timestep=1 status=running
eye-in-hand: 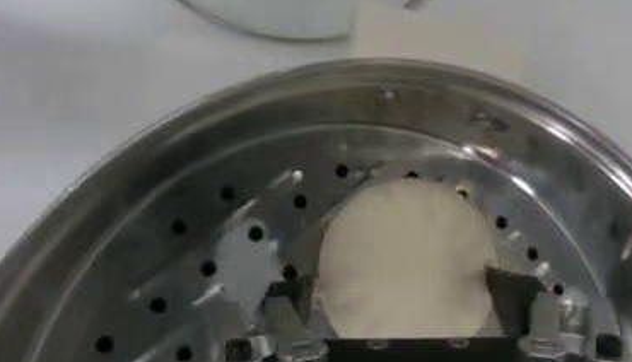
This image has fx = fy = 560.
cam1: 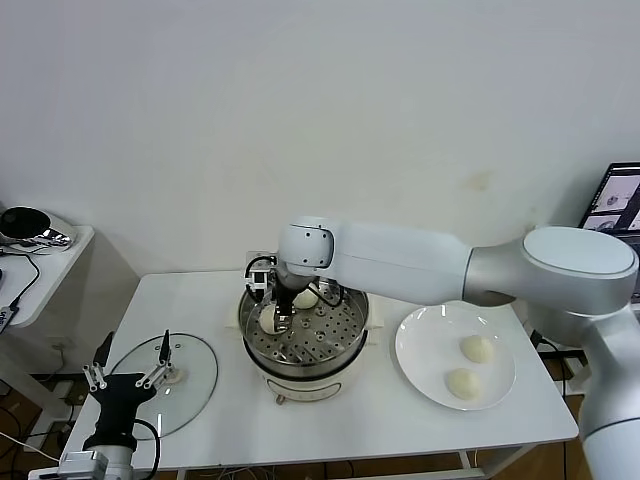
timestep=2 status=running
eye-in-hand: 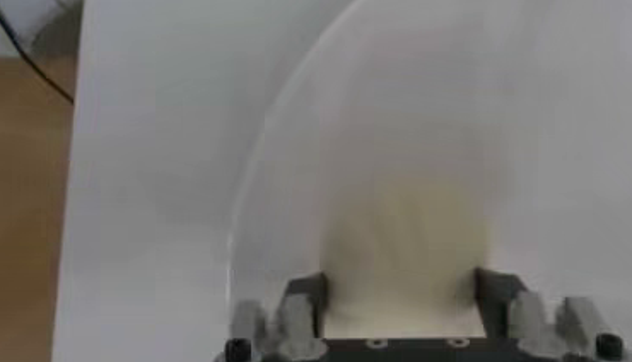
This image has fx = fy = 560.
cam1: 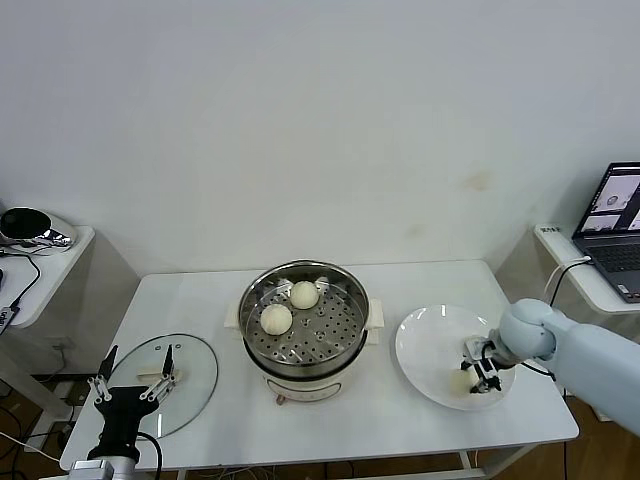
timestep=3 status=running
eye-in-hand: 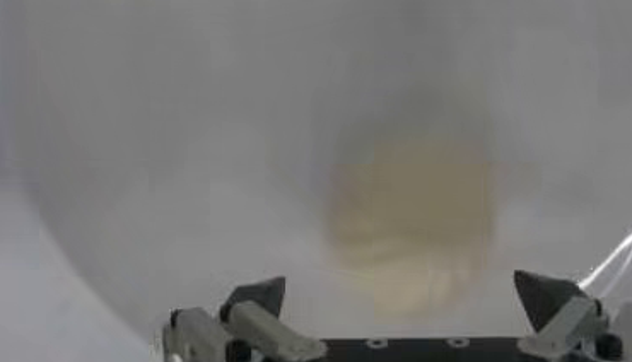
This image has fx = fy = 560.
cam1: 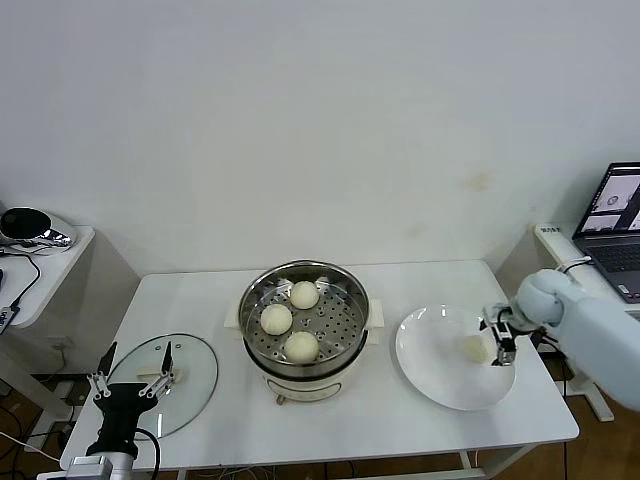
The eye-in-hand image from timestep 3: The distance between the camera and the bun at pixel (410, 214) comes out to 27 cm.
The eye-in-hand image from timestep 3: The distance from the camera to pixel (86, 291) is 26 cm.
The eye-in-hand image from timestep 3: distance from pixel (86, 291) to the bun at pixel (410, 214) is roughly 15 cm
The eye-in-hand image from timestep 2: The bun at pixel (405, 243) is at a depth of 26 cm.
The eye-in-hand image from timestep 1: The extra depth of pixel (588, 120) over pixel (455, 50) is 22 cm.
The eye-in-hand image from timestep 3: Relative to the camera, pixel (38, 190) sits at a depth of 24 cm.
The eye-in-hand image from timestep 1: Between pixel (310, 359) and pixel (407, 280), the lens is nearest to pixel (310, 359).
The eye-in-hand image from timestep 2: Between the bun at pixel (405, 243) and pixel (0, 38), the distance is 70 cm.
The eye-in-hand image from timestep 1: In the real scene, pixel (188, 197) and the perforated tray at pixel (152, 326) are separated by 6 cm, point to point.
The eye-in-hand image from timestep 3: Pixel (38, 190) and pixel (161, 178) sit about 5 cm from each other.
